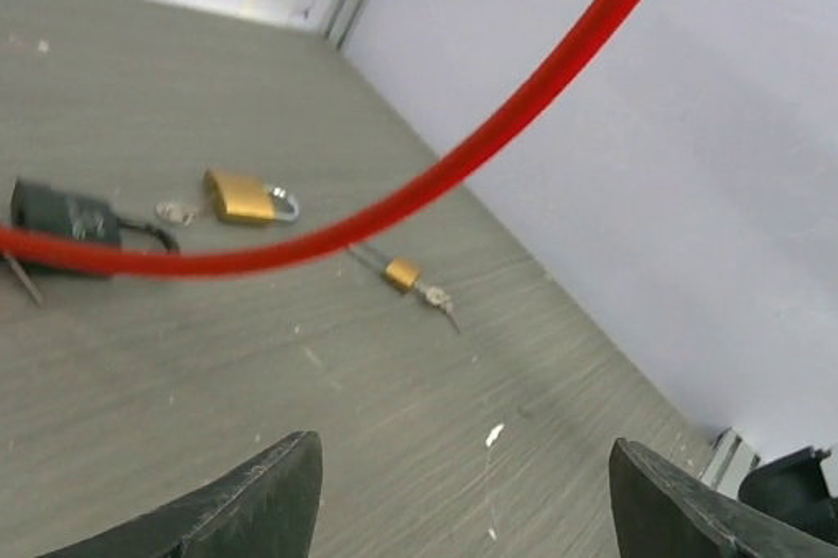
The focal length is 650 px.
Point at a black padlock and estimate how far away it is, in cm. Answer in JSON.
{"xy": [46, 209], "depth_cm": 35.7}
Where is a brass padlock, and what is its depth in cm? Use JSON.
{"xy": [239, 199], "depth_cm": 48.1}
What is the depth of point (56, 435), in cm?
30.9
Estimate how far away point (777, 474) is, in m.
0.435
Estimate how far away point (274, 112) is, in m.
0.628
